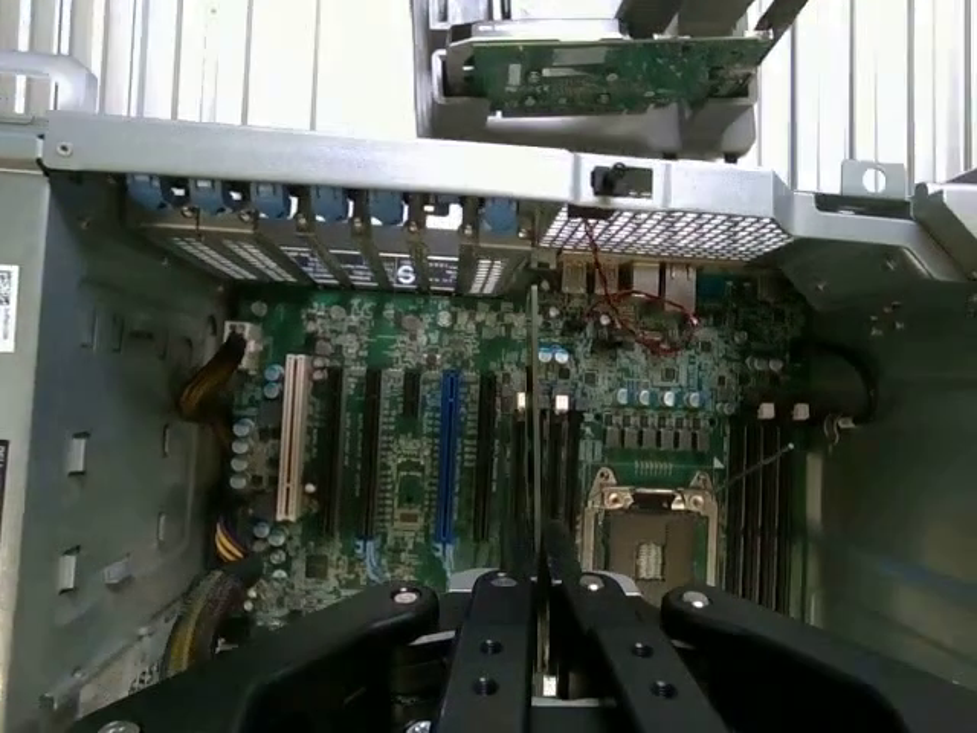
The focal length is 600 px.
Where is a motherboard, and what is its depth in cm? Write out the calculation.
Position in the image: (391, 428)
Edge pixels: (231, 458), (728, 437)
Apparent span = √((728 - 231)² + (458 - 437)²) = 497 px
True span ≈ 27.5 cm
Depth = focal length × true span / apparent span = 600 × 27.5 / 497 = 33.2 cm
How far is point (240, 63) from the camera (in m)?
0.347
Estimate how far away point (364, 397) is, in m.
0.323
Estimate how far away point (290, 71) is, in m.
0.350
